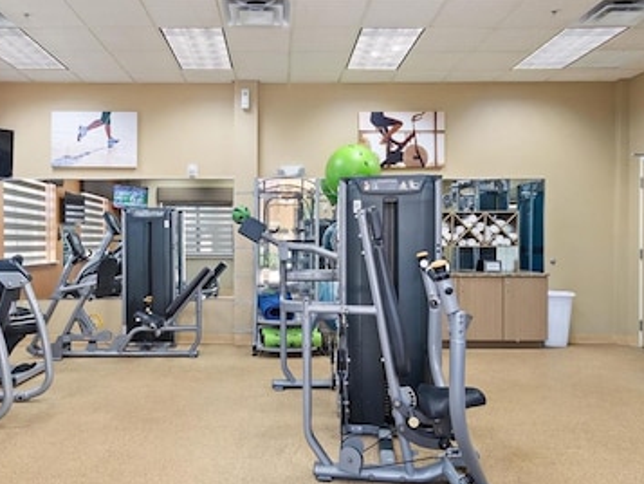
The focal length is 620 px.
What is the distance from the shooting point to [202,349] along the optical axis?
7.00 metres

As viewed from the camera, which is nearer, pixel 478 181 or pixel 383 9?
pixel 383 9

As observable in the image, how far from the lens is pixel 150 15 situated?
17.0 ft

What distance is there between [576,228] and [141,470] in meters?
6.42

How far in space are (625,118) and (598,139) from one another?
37cm

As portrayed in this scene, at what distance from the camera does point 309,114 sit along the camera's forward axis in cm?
763

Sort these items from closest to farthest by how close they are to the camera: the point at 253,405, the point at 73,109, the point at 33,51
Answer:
the point at 253,405, the point at 33,51, the point at 73,109

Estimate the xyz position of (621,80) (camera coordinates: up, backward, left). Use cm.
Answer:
(193, -796, -351)

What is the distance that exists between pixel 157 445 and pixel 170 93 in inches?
195

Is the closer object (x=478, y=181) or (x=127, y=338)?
(x=127, y=338)

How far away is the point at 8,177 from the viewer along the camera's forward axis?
694cm

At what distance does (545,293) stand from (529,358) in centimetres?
99

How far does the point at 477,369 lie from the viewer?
6260 mm

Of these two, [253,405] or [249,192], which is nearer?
[253,405]

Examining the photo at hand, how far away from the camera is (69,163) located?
7.23 m

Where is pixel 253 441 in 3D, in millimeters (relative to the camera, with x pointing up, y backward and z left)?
(-1222, -3786, 429)

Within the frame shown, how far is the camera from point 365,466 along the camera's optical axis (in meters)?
3.30

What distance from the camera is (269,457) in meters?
3.51

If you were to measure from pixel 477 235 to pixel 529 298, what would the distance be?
36.7 inches

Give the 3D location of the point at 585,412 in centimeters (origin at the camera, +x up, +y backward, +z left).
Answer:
(-122, -476, -185)

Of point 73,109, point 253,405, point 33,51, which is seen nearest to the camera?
point 253,405

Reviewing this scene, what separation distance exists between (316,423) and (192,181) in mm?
4055

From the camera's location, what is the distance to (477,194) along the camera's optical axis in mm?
7880
